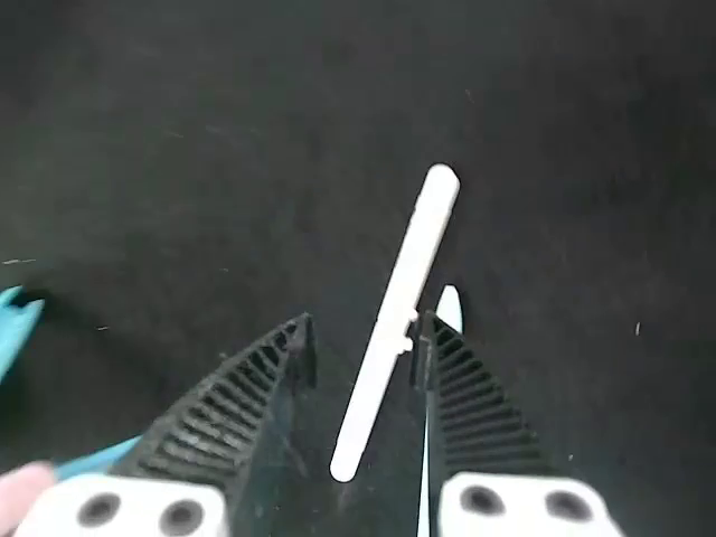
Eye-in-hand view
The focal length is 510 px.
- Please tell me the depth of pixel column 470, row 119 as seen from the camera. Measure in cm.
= 22.4
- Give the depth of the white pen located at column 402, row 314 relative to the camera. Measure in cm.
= 22.9
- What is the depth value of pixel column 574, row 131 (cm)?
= 21.2
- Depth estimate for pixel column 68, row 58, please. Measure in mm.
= 283
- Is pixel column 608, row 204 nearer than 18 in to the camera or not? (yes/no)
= Yes
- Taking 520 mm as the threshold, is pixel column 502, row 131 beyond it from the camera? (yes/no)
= No
